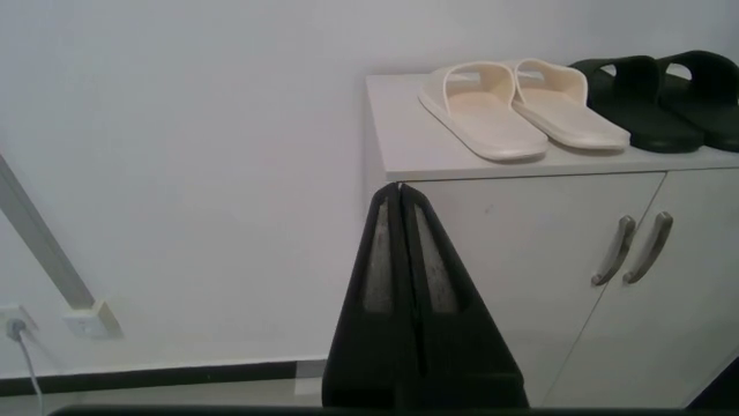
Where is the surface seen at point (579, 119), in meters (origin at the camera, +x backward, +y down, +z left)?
(-0.334, -0.082, -0.185)

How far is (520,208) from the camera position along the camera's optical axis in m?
0.323

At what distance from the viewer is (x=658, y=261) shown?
15.20 inches

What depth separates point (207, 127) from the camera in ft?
1.727

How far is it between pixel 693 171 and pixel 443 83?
0.229m

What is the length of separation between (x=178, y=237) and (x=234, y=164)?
0.172 metres

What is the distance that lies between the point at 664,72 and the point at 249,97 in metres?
0.481

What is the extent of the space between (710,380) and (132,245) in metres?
0.919

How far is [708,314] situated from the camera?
453mm

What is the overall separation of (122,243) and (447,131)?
565 millimetres

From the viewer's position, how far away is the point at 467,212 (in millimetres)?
316

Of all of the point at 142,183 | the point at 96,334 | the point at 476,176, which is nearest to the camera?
the point at 476,176

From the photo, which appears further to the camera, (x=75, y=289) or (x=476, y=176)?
(x=75, y=289)

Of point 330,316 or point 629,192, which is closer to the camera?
point 629,192

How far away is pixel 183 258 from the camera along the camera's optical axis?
0.645 metres

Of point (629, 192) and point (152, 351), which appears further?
point (152, 351)

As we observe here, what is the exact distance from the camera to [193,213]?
59.8 cm

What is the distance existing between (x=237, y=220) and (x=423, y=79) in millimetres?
361

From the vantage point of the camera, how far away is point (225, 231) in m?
0.623

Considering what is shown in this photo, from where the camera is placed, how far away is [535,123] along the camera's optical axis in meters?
0.348

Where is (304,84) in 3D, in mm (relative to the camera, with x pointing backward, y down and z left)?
(-507, -171, 88)

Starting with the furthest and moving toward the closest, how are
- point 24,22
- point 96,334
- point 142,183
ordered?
1. point 96,334
2. point 142,183
3. point 24,22

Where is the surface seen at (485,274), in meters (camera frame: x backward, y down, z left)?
(-0.365, 0.060, -0.112)
